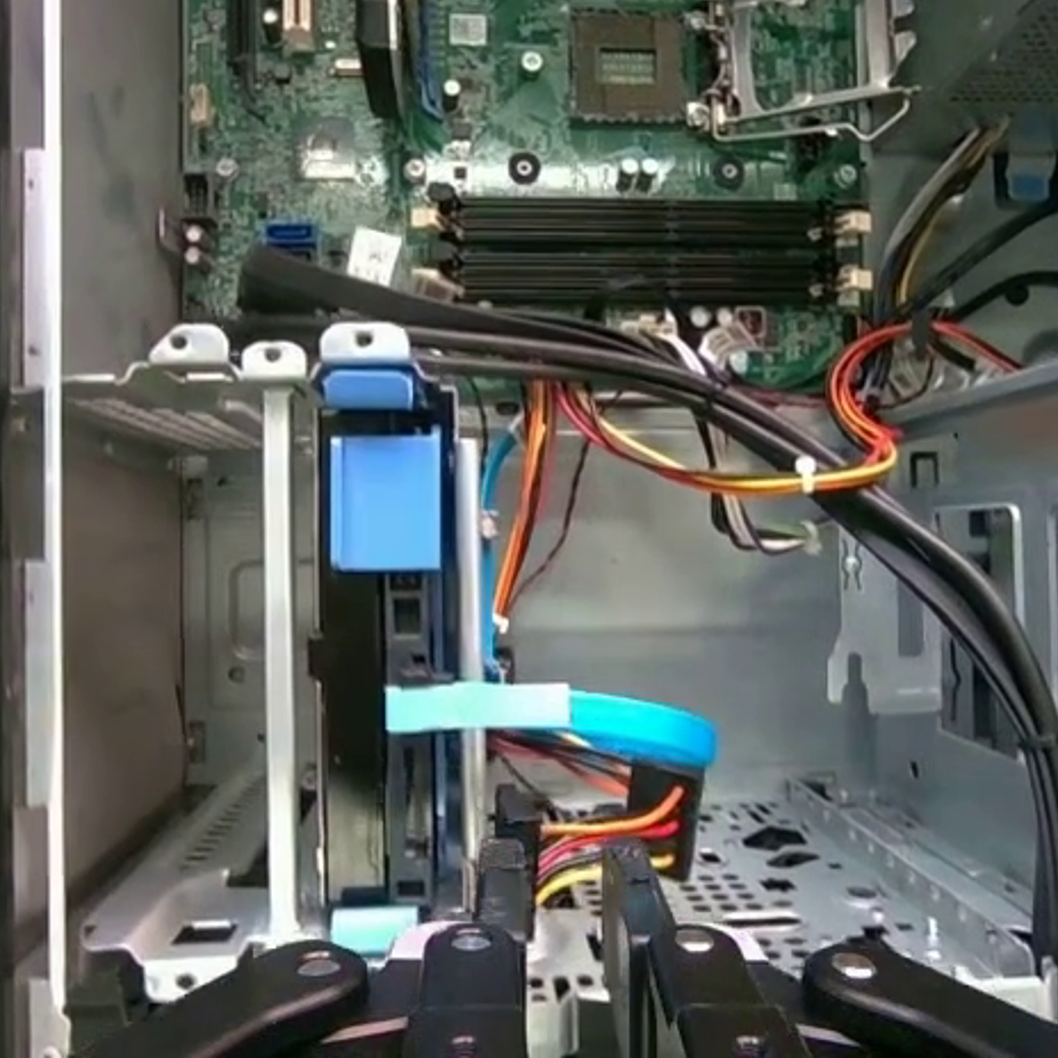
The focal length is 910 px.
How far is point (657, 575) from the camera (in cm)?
34.2
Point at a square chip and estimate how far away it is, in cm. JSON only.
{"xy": [628, 55], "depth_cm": 32.6}
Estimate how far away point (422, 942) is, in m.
0.117
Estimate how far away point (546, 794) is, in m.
0.318
